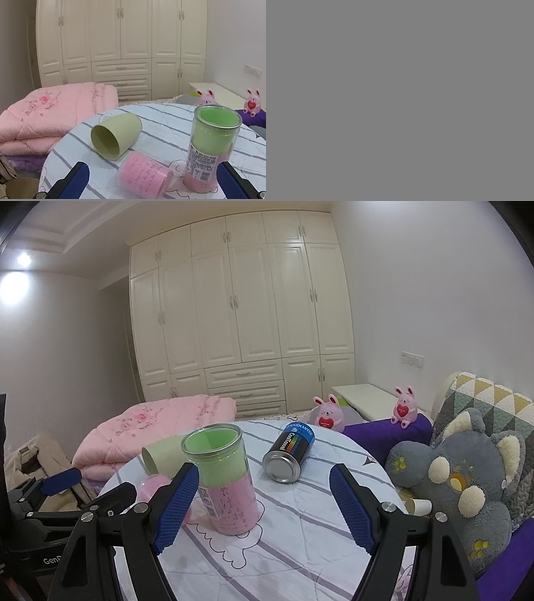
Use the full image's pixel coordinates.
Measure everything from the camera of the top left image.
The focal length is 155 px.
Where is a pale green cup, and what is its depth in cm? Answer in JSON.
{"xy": [115, 137], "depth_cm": 26.8}
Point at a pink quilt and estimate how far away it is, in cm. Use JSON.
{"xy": [55, 114], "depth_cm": 80.7}
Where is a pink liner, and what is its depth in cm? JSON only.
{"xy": [144, 180], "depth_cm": 19.7}
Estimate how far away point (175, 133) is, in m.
0.388
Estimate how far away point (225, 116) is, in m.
0.206
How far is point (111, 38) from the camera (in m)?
1.686
